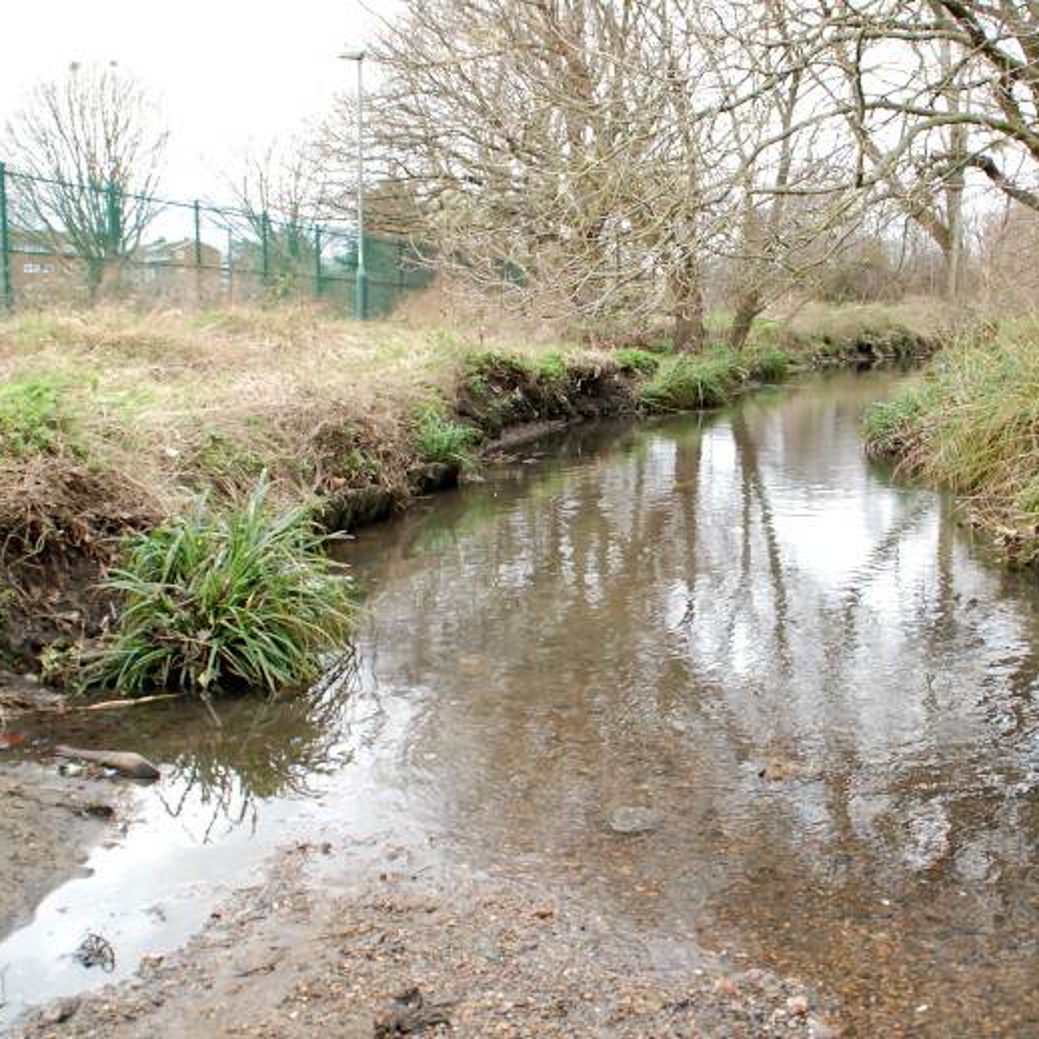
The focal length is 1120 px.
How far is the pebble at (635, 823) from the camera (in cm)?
393.9
